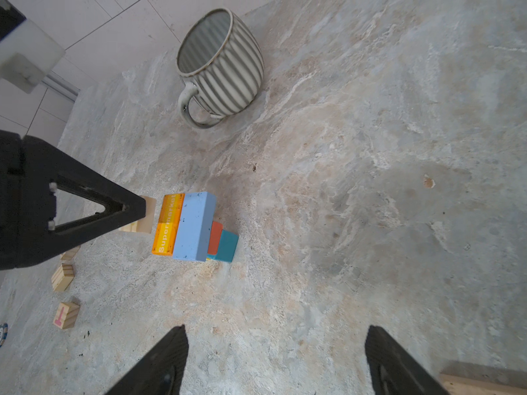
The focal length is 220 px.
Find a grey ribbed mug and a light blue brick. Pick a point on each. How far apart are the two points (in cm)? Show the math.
Grey ribbed mug: pixel (221, 65), depth ≈ 23.8 cm
Light blue brick: pixel (194, 227), depth ≈ 20.2 cm
Difference in the image plane ≈ 16.2 cm
Depth difference = 23.8 - 20.2 = 3.6 cm
Total distance = sqrt(difference in the image plane^2 + depth difference^2) = sqrt(16.2^2 + 3.6^2) = 16.6 cm
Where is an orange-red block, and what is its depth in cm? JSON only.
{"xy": [214, 238], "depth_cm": 21.8}
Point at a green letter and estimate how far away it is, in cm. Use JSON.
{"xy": [149, 213], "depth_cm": 19.6}
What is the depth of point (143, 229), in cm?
19.4
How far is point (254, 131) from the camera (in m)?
0.29
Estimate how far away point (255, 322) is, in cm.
21.7
